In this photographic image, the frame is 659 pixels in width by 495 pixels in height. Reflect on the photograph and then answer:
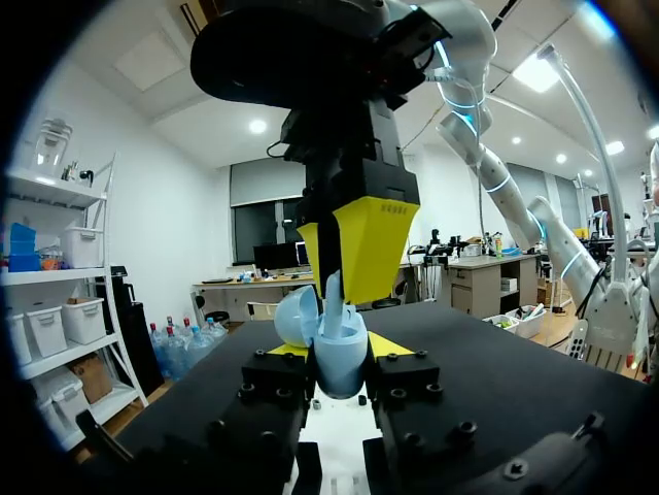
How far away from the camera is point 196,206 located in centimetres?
240.7

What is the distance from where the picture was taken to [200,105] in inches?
54.45

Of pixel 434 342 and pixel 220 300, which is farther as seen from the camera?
pixel 220 300

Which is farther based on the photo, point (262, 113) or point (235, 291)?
point (235, 291)

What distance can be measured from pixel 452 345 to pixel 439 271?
2.298m

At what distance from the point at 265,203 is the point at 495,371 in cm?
327.2

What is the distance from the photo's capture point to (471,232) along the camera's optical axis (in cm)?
285.6

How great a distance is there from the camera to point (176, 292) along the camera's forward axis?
1875 millimetres

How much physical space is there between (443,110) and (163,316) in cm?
376.2

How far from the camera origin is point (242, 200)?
2.984 metres

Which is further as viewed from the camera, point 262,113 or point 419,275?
point 419,275

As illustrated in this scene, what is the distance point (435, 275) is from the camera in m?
2.458

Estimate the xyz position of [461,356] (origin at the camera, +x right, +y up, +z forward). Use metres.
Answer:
(0.219, -0.188, 0.312)

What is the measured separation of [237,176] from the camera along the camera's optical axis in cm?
298.0

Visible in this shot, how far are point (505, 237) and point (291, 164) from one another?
3690 millimetres

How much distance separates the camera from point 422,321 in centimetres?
53.6

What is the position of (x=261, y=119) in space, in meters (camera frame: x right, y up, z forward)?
(-0.849, 1.431, 1.915)
